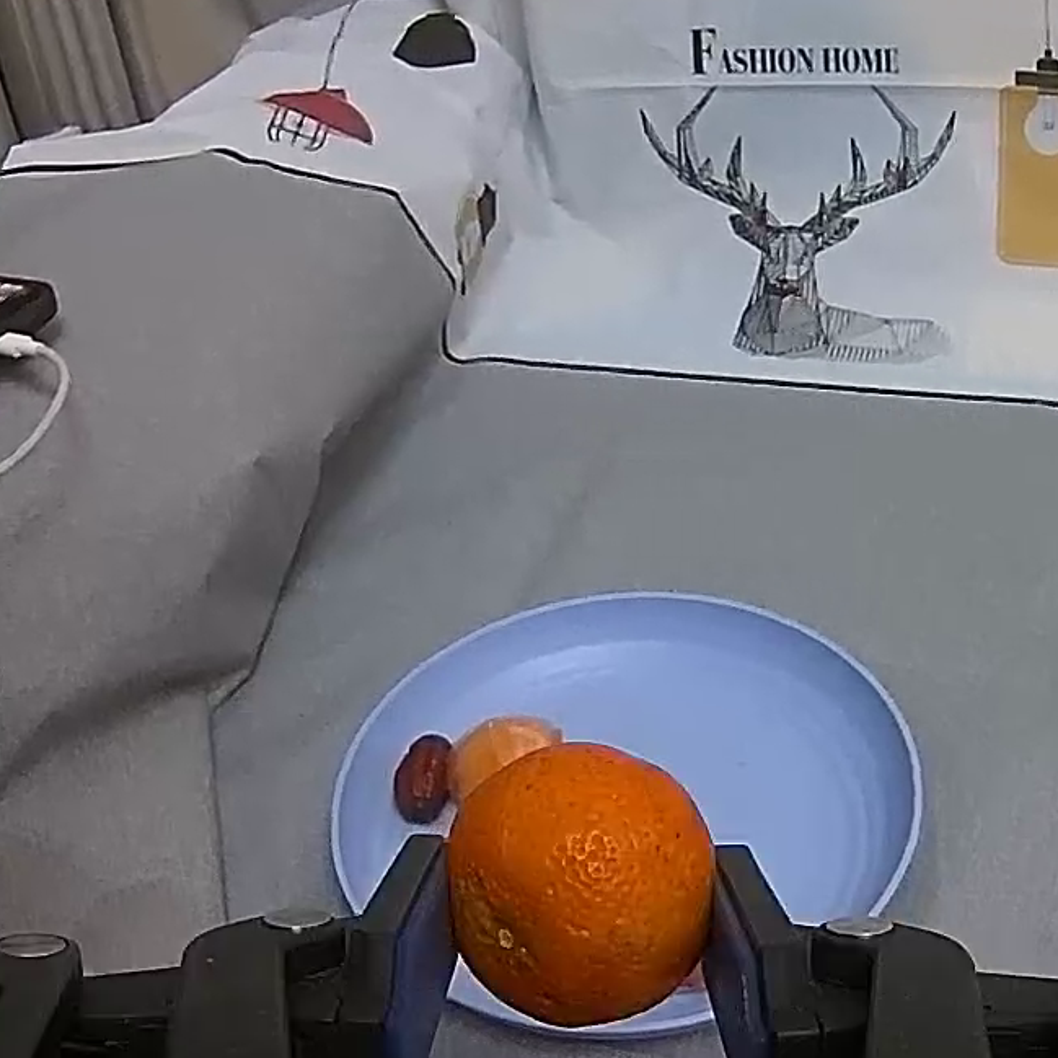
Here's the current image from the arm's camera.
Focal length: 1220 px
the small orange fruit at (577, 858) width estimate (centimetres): 2.8
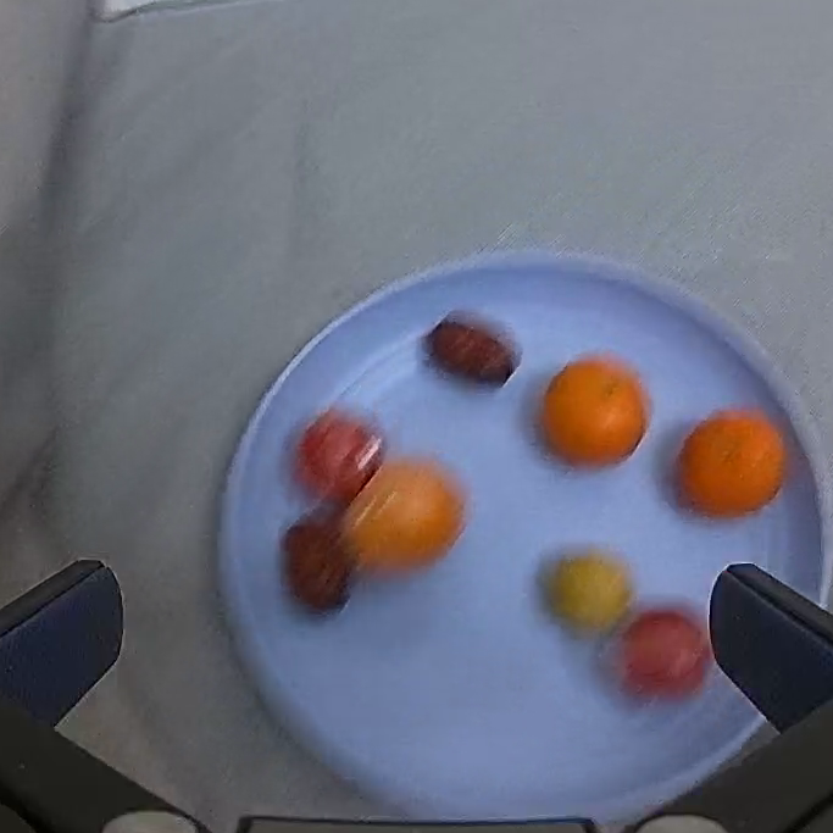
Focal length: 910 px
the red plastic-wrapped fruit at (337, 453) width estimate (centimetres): 2.7
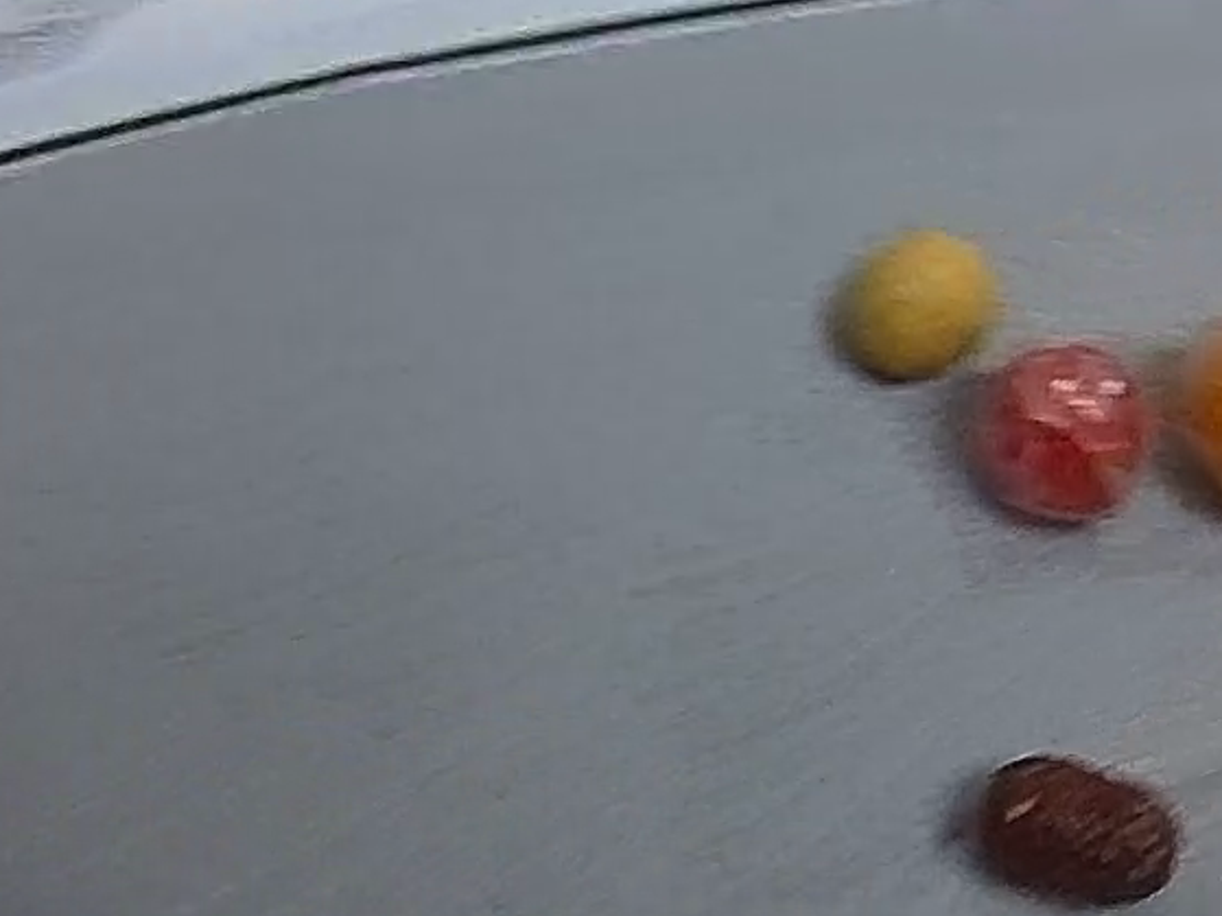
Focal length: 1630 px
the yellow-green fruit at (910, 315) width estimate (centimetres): 3.1
